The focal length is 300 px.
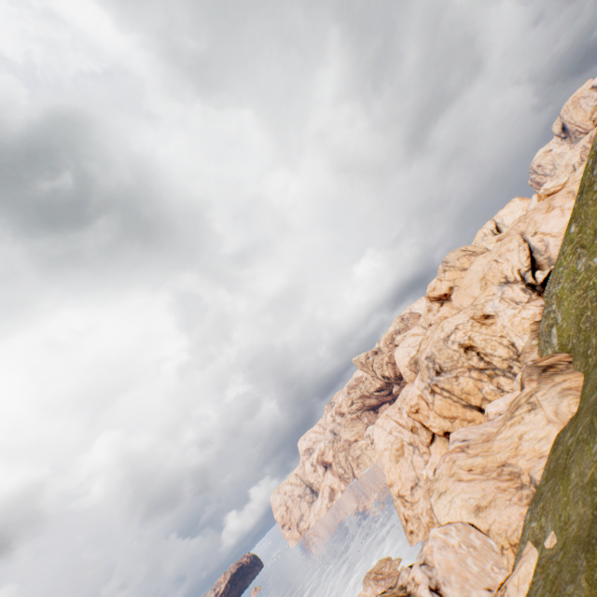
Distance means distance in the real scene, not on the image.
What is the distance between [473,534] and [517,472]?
19.9ft

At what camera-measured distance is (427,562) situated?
20.2m

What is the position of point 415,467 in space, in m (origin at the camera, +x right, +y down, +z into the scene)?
(26.13, 37.79, 66.62)

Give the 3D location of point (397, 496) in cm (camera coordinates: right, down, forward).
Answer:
(2284, 4557, 6862)

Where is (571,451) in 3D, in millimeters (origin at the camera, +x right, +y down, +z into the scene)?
(16167, 9037, 17688)

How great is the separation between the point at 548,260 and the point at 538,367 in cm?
2372

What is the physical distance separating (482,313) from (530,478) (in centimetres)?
3227

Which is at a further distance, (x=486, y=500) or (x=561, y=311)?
(x=561, y=311)

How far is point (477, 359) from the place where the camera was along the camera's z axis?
45875 millimetres

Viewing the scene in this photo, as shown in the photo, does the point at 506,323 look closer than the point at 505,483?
No

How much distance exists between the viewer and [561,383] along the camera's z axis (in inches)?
976

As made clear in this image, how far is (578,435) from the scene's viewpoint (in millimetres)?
17469

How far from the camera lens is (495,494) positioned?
23172 millimetres

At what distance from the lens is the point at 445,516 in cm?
2541

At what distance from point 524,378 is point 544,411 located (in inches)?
263

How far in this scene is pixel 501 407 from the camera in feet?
120

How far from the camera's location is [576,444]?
17375mm

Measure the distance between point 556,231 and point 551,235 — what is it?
0.72 m

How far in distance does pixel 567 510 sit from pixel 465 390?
109ft

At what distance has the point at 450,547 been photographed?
20.7 meters

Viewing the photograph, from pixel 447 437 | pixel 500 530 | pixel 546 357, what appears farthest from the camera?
pixel 447 437

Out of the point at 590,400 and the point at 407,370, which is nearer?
the point at 590,400

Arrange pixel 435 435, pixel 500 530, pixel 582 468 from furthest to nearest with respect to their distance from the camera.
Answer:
pixel 435 435 → pixel 500 530 → pixel 582 468
